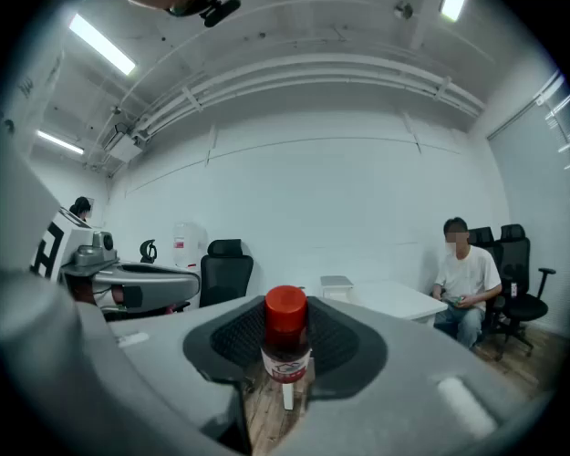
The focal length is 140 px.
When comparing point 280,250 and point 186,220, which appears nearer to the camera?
point 280,250

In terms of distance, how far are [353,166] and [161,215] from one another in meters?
2.49

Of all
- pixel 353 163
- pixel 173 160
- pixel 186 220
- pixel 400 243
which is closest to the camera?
pixel 400 243

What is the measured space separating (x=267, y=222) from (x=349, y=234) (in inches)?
28.80

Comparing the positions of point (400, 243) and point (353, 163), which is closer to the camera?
point (400, 243)

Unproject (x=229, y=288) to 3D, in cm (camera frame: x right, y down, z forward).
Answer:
(-47.5, 51.8, 107.9)

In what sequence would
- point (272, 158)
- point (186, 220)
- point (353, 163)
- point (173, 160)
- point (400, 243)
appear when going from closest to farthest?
point (400, 243), point (353, 163), point (272, 158), point (186, 220), point (173, 160)

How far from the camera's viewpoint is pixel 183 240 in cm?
115.2

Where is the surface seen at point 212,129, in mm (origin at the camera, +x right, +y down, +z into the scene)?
(-1016, -1372, 1565)

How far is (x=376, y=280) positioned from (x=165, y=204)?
8.786 feet

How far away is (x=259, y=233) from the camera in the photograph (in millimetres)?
1258

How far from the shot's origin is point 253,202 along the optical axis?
4.305ft

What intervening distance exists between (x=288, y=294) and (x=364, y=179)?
4.428 ft

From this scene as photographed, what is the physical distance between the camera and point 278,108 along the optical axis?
4.687 feet

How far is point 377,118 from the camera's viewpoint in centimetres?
115.7

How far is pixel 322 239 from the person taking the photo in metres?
1.14

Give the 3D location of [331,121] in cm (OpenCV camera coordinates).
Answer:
(51.3, -118.3, 126.0)

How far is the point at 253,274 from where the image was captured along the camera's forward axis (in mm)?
1223

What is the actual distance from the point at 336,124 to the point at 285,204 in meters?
1.08

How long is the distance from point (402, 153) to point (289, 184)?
1251 millimetres

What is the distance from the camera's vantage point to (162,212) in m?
1.61

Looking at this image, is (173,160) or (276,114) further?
(173,160)

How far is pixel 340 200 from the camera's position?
1.15 meters
